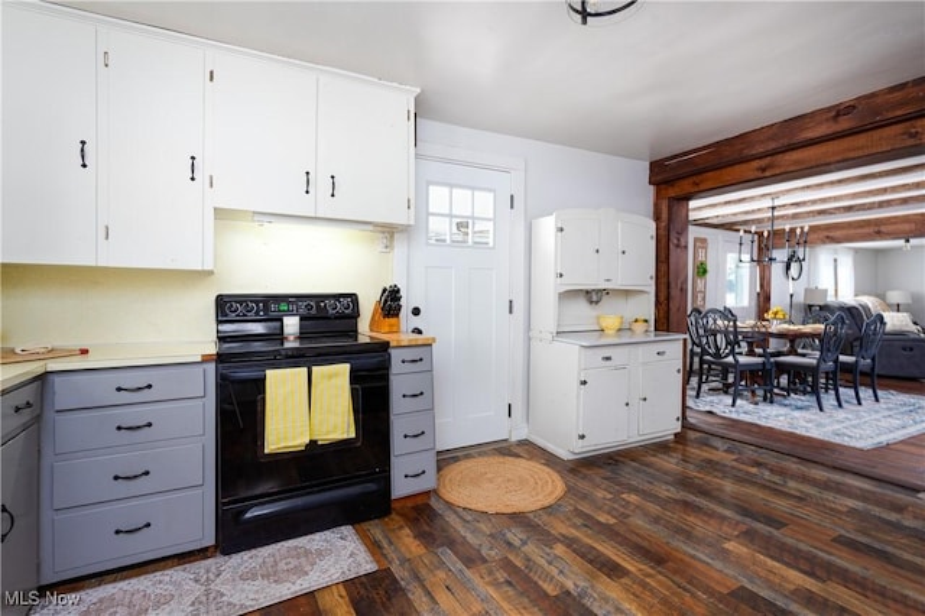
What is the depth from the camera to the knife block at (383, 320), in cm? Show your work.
Opposite edges: (378, 301), (378, 334)
Physical span parallel to the image plane ≈ 20.4 cm
Apparent span = 334 − 301 = 33 px
Focal length ≈ 450 px
Depth = focal length × physical span ÷ apparent span = 450 × 20.4 ÷ 33 = 278.2 cm
